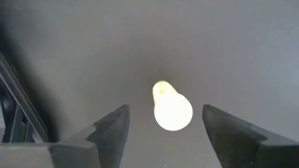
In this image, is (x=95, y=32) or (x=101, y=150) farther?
(x=95, y=32)

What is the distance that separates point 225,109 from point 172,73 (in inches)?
3.24

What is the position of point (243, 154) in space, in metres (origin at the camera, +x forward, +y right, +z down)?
(0.064, 0.040, 0.029)

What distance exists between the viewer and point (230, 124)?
0.07 m

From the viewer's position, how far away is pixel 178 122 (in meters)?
0.12

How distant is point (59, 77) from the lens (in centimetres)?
15.5

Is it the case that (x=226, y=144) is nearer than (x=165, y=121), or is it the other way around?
(x=226, y=144)

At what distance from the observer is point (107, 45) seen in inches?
5.99

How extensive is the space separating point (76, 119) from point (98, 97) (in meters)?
0.04

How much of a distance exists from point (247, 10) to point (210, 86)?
8.8 centimetres

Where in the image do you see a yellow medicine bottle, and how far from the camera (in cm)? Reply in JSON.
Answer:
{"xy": [172, 106], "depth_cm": 11.4}

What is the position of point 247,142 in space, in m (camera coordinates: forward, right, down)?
(0.062, 0.040, 0.023)

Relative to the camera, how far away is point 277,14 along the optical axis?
0.532 ft

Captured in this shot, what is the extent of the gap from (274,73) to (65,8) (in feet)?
0.78

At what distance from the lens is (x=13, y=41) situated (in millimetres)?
141

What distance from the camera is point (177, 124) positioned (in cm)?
11.5

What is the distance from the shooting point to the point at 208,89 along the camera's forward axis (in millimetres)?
176
